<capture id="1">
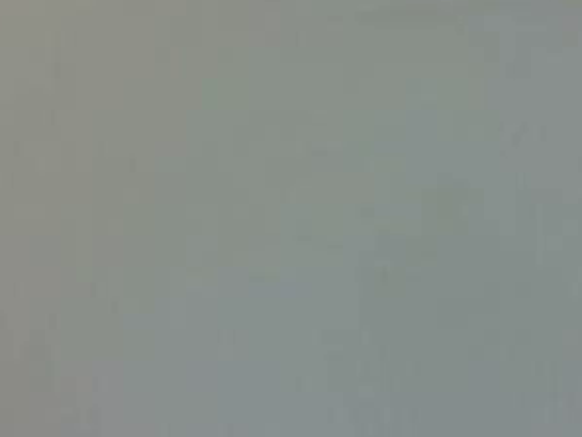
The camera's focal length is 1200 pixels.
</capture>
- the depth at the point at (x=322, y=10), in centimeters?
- 65.5 centimeters.
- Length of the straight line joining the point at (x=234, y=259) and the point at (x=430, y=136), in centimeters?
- 12.1 centimeters.
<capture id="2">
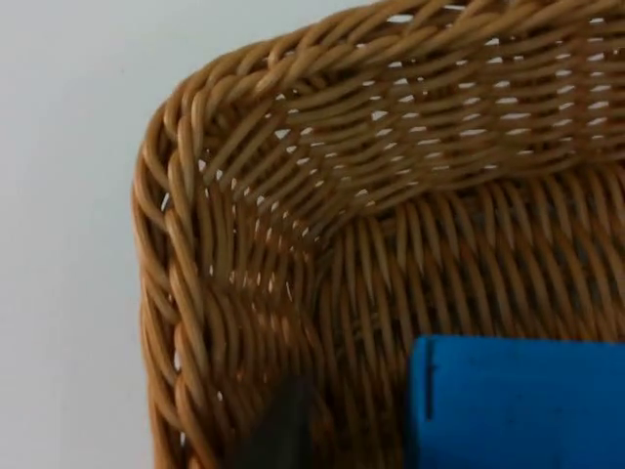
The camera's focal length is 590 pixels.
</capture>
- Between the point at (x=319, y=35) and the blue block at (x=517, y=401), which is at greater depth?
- The point at (x=319, y=35).
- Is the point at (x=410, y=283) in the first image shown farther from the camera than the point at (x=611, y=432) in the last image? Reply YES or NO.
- YES.
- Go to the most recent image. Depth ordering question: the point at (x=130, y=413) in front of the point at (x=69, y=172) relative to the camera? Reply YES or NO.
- YES.
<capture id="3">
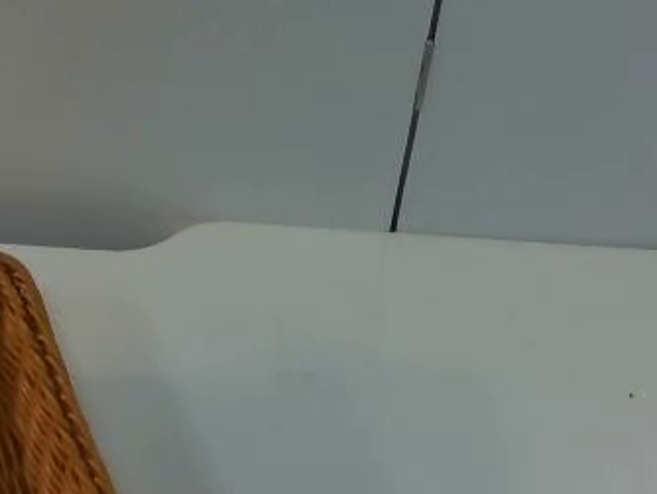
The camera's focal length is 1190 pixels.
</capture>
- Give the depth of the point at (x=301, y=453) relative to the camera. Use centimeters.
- 61.3 centimeters.
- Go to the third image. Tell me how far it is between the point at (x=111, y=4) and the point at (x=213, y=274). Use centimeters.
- 17.0 centimeters.
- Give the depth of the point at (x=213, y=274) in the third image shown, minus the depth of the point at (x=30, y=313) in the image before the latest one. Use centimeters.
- 50.7 centimeters.
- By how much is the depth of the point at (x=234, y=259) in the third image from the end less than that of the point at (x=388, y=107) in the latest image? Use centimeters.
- 12.2 centimeters.
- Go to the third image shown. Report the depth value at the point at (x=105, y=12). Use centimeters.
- 60.3 centimeters.
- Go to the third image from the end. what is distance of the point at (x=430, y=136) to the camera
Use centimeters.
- 58.0 centimeters.
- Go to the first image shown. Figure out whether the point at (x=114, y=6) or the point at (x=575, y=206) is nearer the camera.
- The point at (x=575, y=206).
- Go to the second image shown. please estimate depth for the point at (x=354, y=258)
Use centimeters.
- 17.0 centimeters.
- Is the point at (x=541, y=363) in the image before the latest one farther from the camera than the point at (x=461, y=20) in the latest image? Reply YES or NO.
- NO.
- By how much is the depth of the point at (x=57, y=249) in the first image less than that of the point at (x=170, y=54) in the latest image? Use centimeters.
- 8.8 centimeters.
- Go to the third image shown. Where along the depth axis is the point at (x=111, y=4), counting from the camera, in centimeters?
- 60.0 centimeters.
